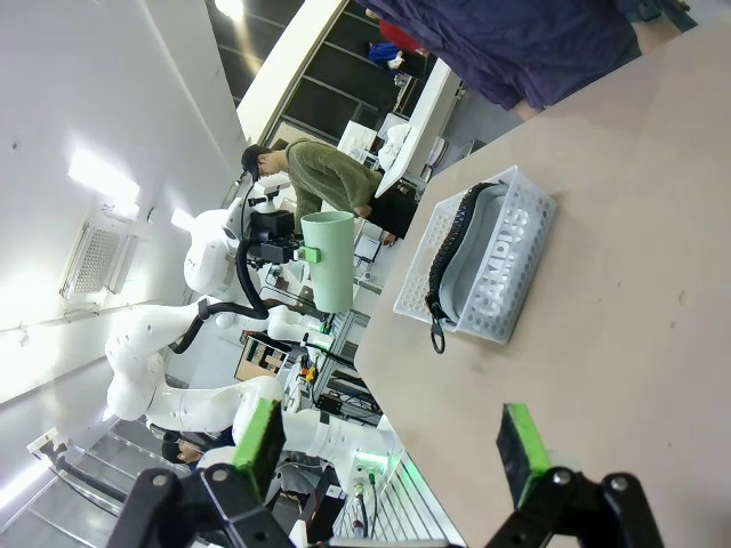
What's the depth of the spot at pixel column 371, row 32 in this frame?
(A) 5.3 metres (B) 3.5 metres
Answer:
A
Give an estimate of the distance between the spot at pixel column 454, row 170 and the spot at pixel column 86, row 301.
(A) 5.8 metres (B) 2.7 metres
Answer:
B
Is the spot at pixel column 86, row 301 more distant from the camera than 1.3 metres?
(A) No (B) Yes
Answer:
B
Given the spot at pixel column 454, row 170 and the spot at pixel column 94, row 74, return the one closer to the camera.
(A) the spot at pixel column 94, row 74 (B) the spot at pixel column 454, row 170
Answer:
B
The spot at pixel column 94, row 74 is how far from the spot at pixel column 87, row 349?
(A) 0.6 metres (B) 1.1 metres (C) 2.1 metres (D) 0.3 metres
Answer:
C
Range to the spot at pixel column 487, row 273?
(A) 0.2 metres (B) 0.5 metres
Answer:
B
